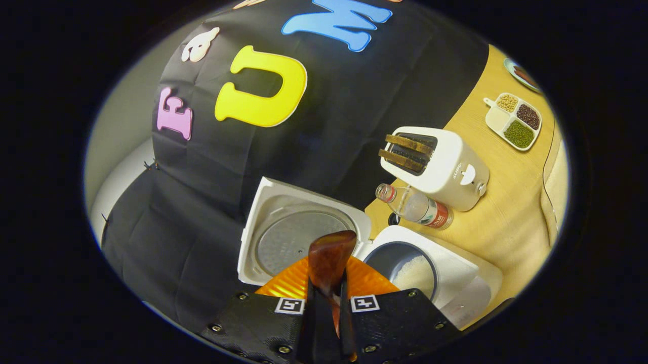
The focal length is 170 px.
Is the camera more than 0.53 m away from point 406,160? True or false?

False.

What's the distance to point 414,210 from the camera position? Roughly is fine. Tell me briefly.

About 0.27 m.

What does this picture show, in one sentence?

A fisheye view from a gripper shows an open rice cooker, a toaster, a bottle and a divided tray near a black cloth with colourful letters.

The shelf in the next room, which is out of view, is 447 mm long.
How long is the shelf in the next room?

447 mm

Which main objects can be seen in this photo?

toaster, bottle, rice cooker, divided tray, colourful letters, gripper

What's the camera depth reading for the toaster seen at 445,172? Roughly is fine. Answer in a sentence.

I'd estimate 0.20 m.

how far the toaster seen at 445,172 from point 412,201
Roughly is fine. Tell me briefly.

About 0.09 m.

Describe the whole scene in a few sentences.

A wrist or gripper camera looks through a round fisheye view at a wood-toned tabletop beside a black cloth decorated with colourful letters. A white toaster holding brown slices, a clear bottle and a divided tray of small grains or beans are on the table. An open white rice cooker sits close to the gripper, which has orange parts and black-and-white square markers.

